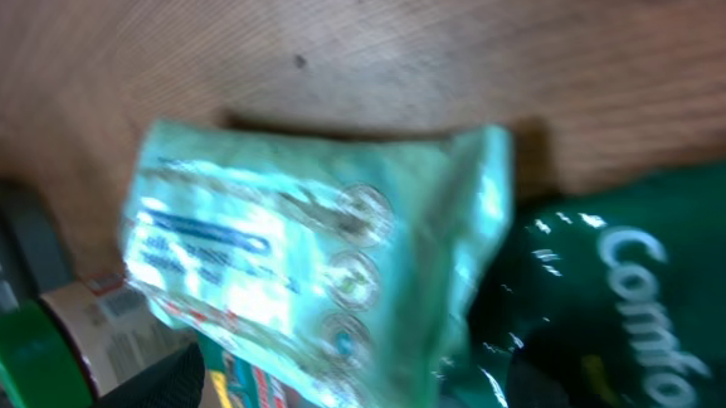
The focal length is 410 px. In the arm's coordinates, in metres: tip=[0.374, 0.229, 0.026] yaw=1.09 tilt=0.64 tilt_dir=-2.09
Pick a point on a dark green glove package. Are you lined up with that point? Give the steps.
Dark green glove package: pixel (636, 295)
Spot straight below the gripper: (356, 363)
Offset right in the image ~ 0.047 m
Offset up in the image ~ 0.024 m
Image right, in the arm's axes = (cos(yaw), sin(yaw)) = (cos(1.09), sin(1.09)) = (0.462, 0.887)
Image up, in the arm's axes = (-sin(yaw), cos(yaw)) = (-0.887, 0.462)
Move = offset right * image right + offset up * image up = 0.047 * (0.462, 0.887) + 0.024 * (-0.887, 0.462) = (0.000, 0.053) m
New position = tip + move = (0.374, 0.229) + (0.000, 0.053) = (0.374, 0.282) m
Distance to move = sqrt(0.000**2 + 0.053**2) = 0.053 m
Lined up (within 0.02 m)? 0.053 >= 0.02, so no
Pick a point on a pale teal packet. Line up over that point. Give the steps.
Pale teal packet: pixel (296, 256)
Spot straight below the gripper: (356, 363)
Offset right in the image ~ -0.022 m
Offset up in the image ~ 0.020 m
Image right, in the arm's axes = (cos(yaw), sin(yaw)) = (cos(1.09), sin(1.09)) = (0.462, 0.887)
Image up, in the arm's axes = (-sin(yaw), cos(yaw)) = (-0.887, 0.462)
Move = offset right * image right + offset up * image up = -0.022 * (0.462, 0.887) + 0.020 * (-0.887, 0.462) = (-0.028, -0.010) m
New position = tip + move = (0.374, 0.229) + (-0.028, -0.010) = (0.346, 0.219) m
Distance to move = sqrt((-0.028)**2 + (-0.010)**2) = 0.030 m
Lined up already (within 0.02 m)? 0.030 >= 0.02, so no
